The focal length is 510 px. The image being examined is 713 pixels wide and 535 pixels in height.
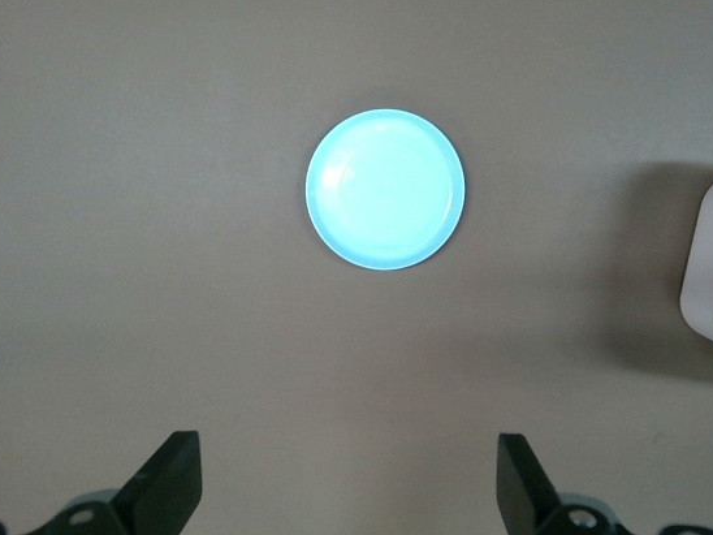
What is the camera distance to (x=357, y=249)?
60.8cm

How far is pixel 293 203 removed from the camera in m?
0.617

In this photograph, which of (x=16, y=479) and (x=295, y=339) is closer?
(x=295, y=339)

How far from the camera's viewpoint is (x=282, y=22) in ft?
1.953

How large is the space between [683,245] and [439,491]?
430 millimetres

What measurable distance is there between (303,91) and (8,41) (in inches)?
14.28

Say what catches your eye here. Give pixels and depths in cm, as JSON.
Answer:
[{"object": "blue plate", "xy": [387, 190], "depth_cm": 59.9}]

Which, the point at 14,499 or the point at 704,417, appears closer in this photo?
the point at 704,417

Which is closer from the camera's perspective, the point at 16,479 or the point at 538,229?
the point at 538,229

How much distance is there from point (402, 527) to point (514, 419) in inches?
8.07

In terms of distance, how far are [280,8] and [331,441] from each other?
53.2 cm

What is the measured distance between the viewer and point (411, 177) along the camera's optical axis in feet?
1.949

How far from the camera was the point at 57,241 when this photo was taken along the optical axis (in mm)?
647

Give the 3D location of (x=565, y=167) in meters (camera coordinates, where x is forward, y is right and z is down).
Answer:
(0.586, 0.248, -0.119)

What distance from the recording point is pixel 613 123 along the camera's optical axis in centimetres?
57.6

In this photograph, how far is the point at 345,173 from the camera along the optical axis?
600mm

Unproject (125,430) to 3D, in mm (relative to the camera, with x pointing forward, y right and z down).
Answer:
(668, -301, 213)

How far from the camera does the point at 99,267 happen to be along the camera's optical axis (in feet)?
2.121
